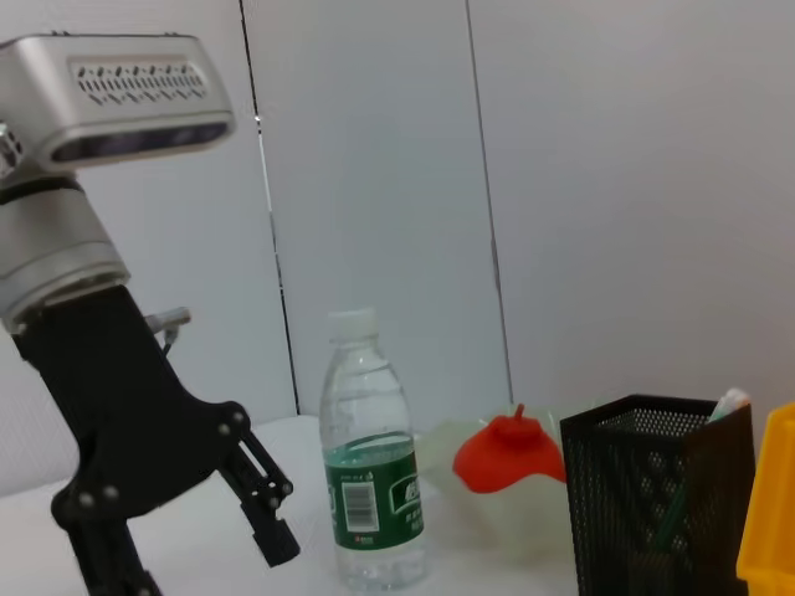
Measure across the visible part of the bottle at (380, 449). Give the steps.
Real size ~ 5.8 cm
Opposite edges: (324, 456), (414, 445)
Size in pixels = sqrt((414 - 324)**2 + (456 - 445)**2) = 91 px
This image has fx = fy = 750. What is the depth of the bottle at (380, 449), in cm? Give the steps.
Depth = focal length * real size / size in pixels = 750 * 5.8 / 91 = 47.8 cm
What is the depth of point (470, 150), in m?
0.732
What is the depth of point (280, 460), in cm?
81.2
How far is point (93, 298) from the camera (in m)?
0.303
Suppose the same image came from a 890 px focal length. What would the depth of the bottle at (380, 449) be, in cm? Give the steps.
Depth = focal length * real size / size in pixels = 890 * 5.8 / 91 = 56.7 cm
